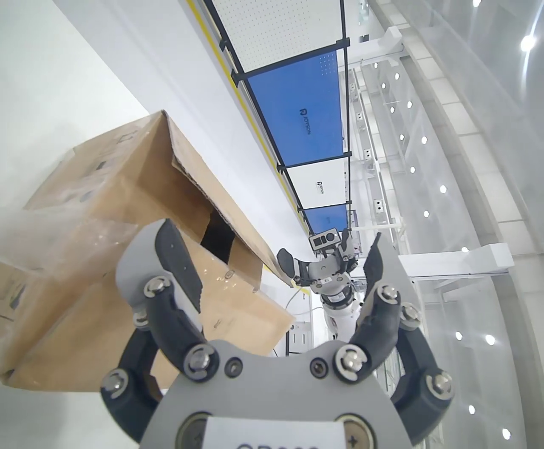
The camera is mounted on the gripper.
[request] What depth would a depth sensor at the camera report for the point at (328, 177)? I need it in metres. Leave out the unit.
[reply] 3.5
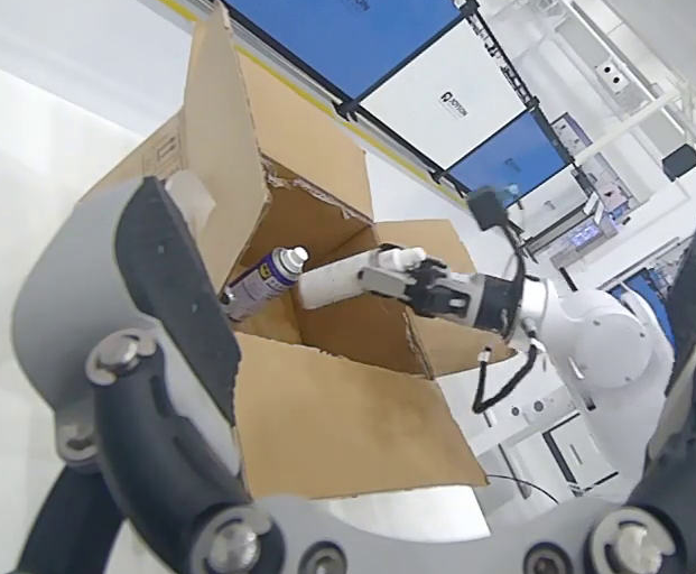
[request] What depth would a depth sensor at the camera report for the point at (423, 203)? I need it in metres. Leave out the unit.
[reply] 4.1
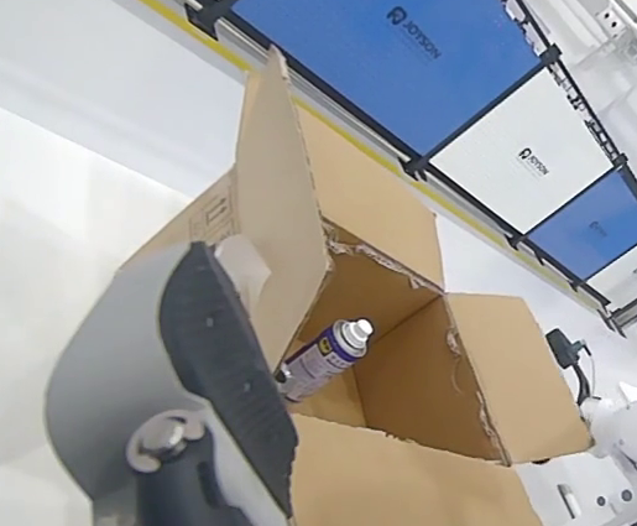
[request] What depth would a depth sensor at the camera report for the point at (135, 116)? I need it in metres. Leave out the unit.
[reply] 2.0
